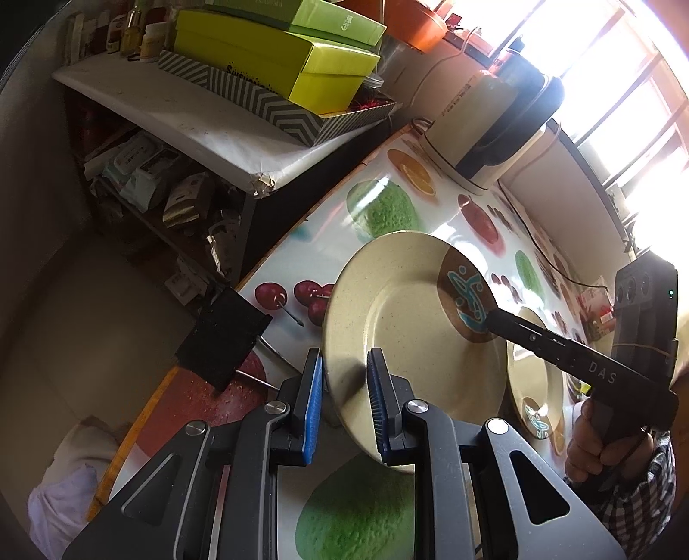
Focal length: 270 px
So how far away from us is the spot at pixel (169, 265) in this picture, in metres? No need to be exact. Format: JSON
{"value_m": 0.71}
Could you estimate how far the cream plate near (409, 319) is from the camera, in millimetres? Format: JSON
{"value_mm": 157}
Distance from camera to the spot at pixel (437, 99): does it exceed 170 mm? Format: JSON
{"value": true}
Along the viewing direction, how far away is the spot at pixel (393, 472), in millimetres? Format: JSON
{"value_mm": 129}
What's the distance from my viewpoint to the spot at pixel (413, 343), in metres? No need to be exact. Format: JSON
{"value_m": 0.15}
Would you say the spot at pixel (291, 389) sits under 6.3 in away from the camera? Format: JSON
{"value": true}
